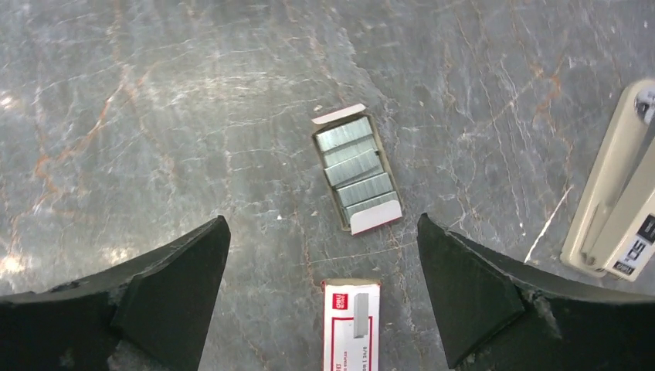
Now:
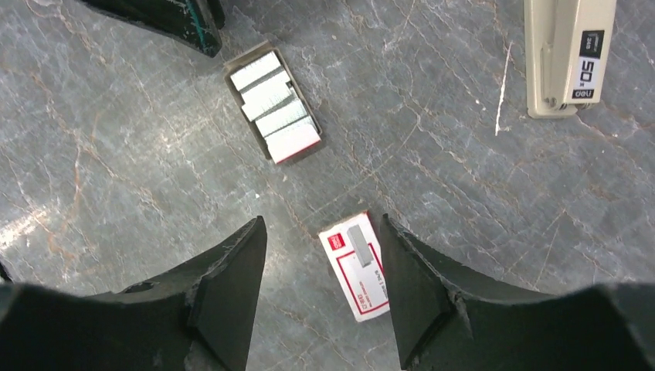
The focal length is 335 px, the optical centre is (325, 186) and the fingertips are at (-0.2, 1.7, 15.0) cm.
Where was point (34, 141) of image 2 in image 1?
[77, 55]
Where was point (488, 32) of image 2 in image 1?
[556, 167]
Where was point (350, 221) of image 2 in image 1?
[362, 287]
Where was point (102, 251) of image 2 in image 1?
[91, 200]
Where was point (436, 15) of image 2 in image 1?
[518, 130]
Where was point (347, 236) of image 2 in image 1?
[352, 300]
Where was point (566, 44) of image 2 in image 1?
[628, 218]
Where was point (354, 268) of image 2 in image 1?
[345, 336]
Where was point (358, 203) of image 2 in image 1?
[373, 270]
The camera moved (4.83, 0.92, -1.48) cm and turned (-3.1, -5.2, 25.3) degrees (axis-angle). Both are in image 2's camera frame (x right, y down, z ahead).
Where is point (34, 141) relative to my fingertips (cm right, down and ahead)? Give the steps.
Same point in image 1: (77, 55)
Lens distortion: small
With the camera's turn undone = (77, 55) rotated by (3.1, 5.2, -25.3) degrees = (84, 151)
Shift in x = 84 - 34 = 50 px
Pixels from centre = 84 - 325 = -241 px
Depth = (focal length × move right - pixels from centre × move ahead) / shift = (335 × 4.83 - (-241) × (-1.48)) / 50 = (1618.05 - 356.68) / 50 = 1261.37 / 50 = 25.2 cm
Right of the camera ≈ -22.2 cm
Down from the camera ≈ -3.4 cm
From the fingertips = (right, down, depth) - fingertips = (-22.2, -3.4, 25.2) - (-0.2, 1.7, 15.0) = (-22.0, -5.1, 10.2) cm
Would closing now pinch that exact spot? no
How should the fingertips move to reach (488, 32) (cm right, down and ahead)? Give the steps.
Same point in image 1: (556, 167)
Lens distortion: small
With the camera's turn undone = (556, 167) rotated by (3.1, 5.2, -25.3) degrees = (569, 35)
Shift in x = 569 - 488 = 81 px
Pixels from centre = 569 - 325 = 244 px
Depth = (focal length × move right - pixels from centre × move ahead) / shift = (335 × 4.83 - 244 × (-1.48)) / 81 = (1618.05 - (-361.12)) / 81 = 1979.17 / 81 = 24.4 cm
Right of the camera ≈ 12.0 cm
Down from the camera ≈ -11.3 cm
From the fingertips = (right, down, depth) - fingertips = (12.0, -11.3, 24.4) - (-0.2, 1.7, 15.0) = (12.2, -13.0, 9.4) cm
Would closing now pinch that exact spot? no
